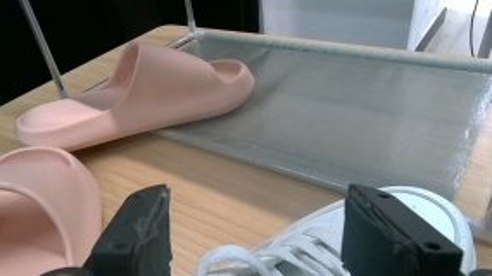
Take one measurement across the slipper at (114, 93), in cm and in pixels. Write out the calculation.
Real size ≈ 24.1 cm
Endpoints: (22, 116), (240, 63)
Apparent size = √((240 − 22)² + (116 − 63)²) = 224 px
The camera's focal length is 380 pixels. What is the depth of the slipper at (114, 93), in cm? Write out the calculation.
Distance = focal length × real size / apparent size = 380 × 24.1 / 224 = 40.9 cm
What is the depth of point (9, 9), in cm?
104.6
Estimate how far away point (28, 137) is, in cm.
37.6
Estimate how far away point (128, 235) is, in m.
0.08
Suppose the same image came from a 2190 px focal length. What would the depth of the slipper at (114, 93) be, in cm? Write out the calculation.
Distance = focal length × real size / apparent size = 2190 × 24.1 / 224 = 235.6 cm
